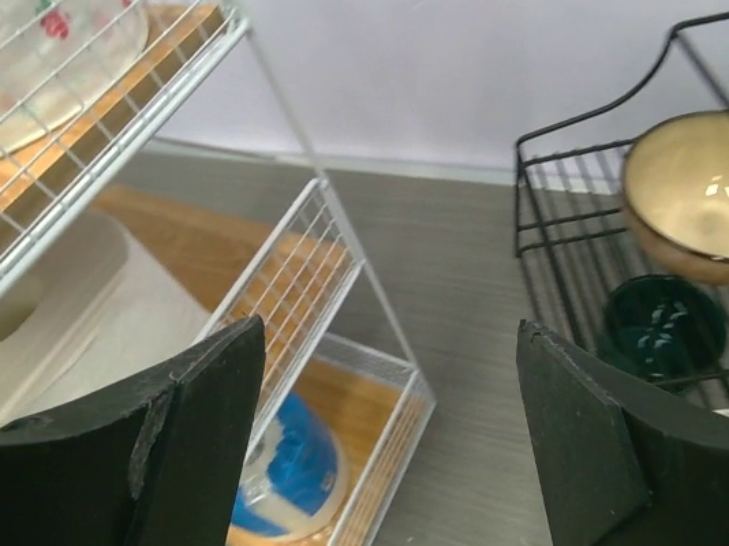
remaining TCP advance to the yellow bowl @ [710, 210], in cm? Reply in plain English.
Measured along the approach axis, the fingertips are short of the yellow bowl @ [710, 210] by 19.7 cm.
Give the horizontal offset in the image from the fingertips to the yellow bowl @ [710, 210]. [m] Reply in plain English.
The horizontal offset in the image from the tool tip to the yellow bowl @ [710, 210] is 0.230 m to the right.
